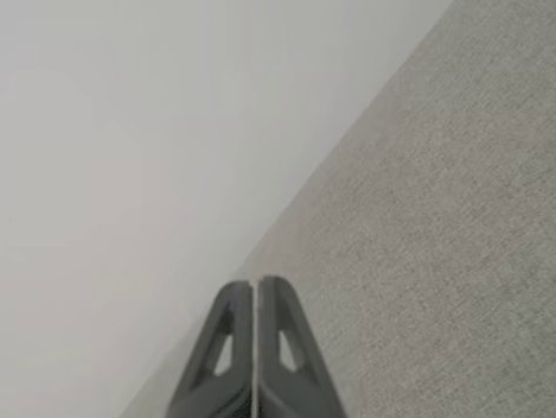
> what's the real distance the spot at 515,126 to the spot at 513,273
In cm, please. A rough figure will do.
7
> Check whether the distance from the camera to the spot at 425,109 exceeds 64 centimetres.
no
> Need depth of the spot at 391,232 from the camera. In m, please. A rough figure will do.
0.30
